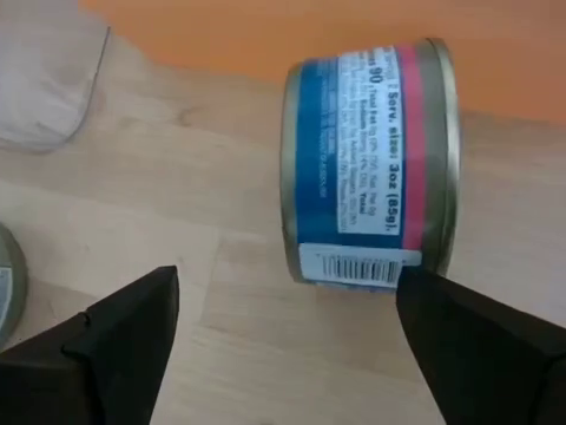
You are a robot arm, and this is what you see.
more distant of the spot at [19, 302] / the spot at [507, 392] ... the spot at [19, 302]
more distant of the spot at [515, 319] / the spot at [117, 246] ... the spot at [117, 246]
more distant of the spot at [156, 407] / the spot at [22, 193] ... the spot at [22, 193]
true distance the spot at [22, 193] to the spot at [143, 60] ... 10 cm
